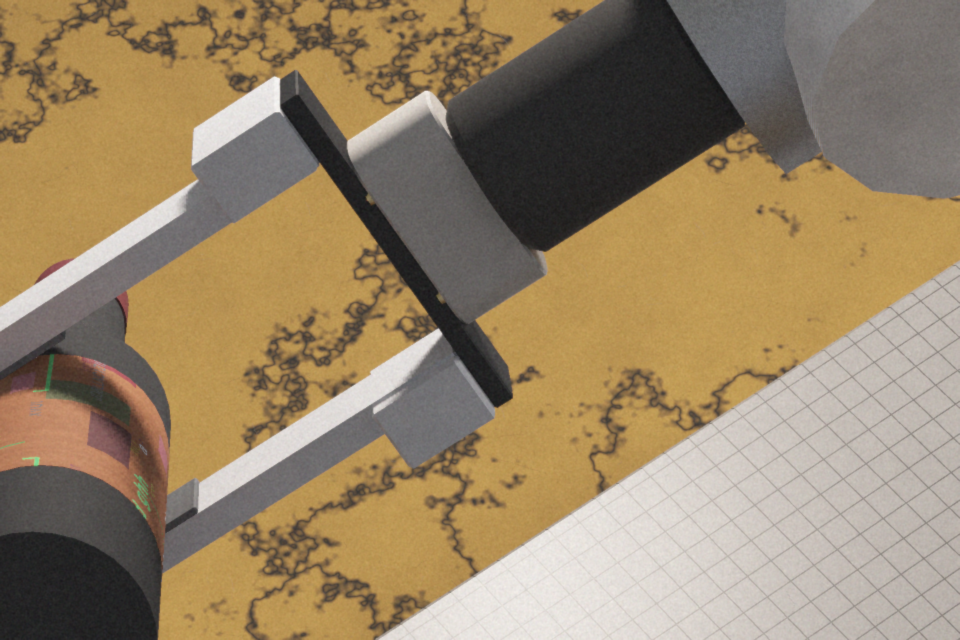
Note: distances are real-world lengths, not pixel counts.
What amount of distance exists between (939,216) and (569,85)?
4.769ft

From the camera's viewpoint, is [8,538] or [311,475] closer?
[8,538]

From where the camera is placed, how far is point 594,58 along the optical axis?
93.7 centimetres

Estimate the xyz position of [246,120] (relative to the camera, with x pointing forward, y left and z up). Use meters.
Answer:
(0.947, 0.061, 0.053)

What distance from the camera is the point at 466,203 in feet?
3.129

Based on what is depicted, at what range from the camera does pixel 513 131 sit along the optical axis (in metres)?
0.939

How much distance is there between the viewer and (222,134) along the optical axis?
0.950 metres

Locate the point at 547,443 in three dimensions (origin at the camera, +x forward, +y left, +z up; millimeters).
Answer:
(2256, -42, -77)

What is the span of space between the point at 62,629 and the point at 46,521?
0.027 m

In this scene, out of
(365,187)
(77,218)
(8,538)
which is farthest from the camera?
(77,218)

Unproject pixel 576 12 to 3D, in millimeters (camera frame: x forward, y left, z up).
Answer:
(2475, -66, 212)

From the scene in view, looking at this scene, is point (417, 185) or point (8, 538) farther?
point (417, 185)

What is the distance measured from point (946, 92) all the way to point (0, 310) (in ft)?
0.863

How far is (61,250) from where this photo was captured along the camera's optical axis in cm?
235.2

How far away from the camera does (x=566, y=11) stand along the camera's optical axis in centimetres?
247.6

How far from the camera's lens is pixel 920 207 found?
2.369m

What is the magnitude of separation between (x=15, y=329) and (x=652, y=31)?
188mm

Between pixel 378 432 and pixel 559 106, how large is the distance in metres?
0.107

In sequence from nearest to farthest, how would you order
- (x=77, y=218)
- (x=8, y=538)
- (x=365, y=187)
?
1. (x=8, y=538)
2. (x=365, y=187)
3. (x=77, y=218)

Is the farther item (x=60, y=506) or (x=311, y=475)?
(x=311, y=475)

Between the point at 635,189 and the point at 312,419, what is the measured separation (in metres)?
0.114

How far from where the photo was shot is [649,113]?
93.5 centimetres

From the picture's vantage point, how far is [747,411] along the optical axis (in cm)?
144.9
